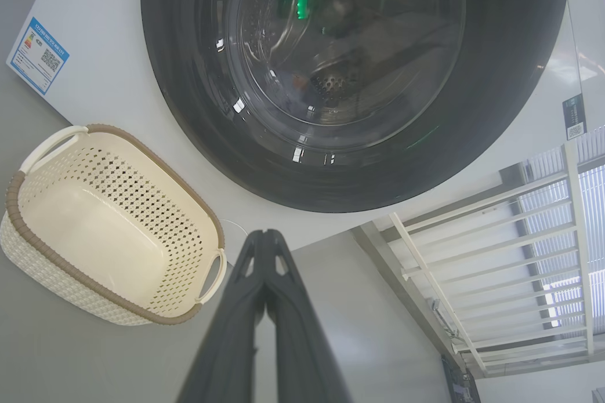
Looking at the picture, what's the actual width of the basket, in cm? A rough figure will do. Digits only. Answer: 29
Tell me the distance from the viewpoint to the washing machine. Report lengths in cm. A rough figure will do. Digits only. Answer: 42
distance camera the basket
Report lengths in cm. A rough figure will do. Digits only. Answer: 50
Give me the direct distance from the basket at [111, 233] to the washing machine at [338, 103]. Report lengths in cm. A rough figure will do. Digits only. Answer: 44
